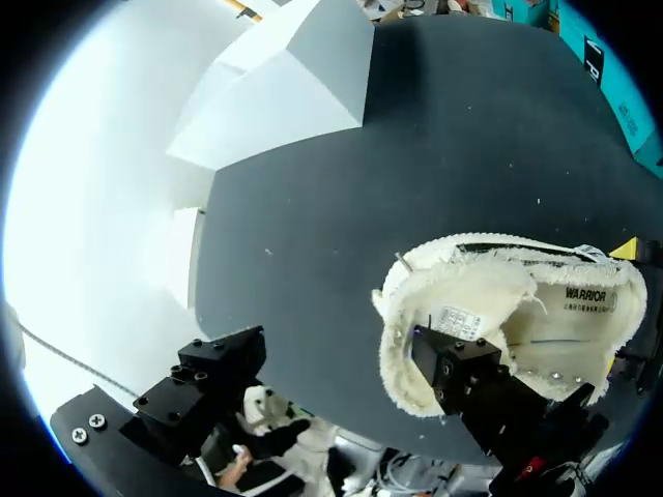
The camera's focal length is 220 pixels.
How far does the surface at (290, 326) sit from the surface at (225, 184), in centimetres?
31.9cm

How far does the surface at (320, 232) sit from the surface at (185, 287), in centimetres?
85.1cm

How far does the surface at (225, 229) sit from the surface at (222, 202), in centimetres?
6.5cm

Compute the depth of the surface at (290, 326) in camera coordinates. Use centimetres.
26.5cm

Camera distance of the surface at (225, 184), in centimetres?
39.3cm

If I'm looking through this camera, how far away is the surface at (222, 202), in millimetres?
391mm

